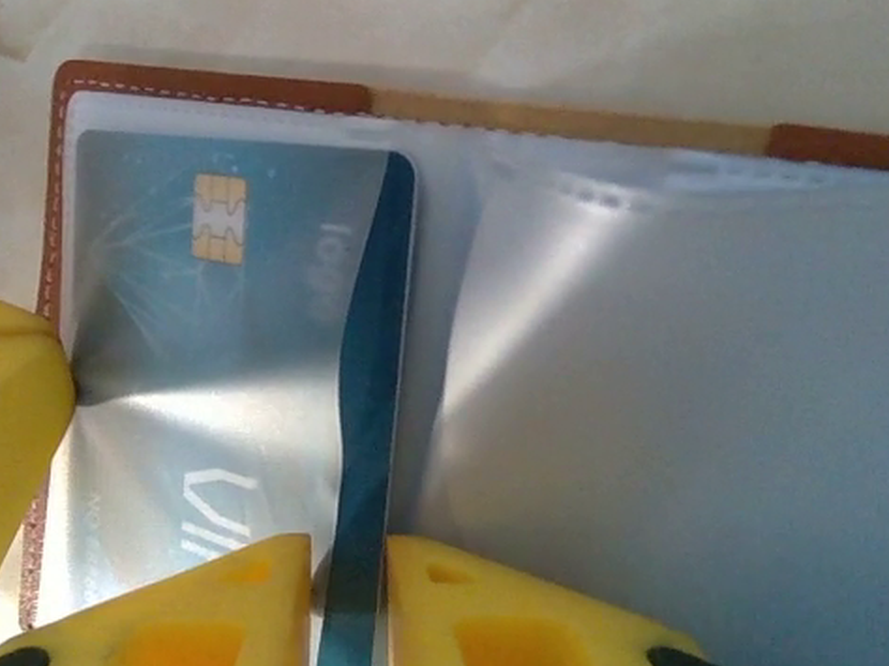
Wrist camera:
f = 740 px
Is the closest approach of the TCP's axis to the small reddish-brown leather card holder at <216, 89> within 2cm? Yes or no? No.
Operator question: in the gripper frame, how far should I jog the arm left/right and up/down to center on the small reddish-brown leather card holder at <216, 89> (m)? left: 0.019; up: 0.053
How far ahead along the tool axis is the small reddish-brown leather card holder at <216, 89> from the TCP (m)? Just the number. 0.040
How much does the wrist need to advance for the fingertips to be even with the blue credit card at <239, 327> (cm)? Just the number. 2.0
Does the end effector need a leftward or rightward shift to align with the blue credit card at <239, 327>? left
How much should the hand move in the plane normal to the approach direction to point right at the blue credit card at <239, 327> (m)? left: 0.015; up: 0.024
